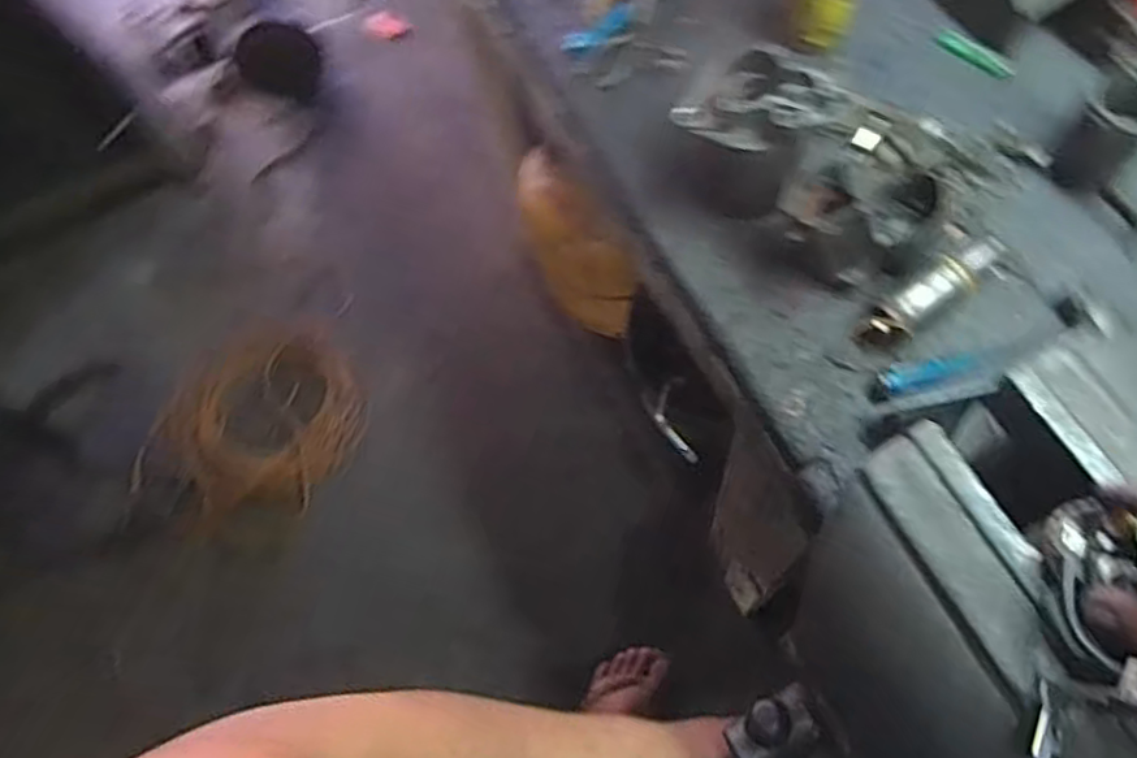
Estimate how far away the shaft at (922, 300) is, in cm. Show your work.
Edges: (861, 345), (1000, 242)
Actual size ~ 16.0 cm
Size in the image = sqrt((1000 - 861)**2 + (345 - 242)**2) = 173 px
Focal length ~ 810 px
Depth = focal length * actual size / size in the image = 810 * 16.0 / 173 = 74.9 cm
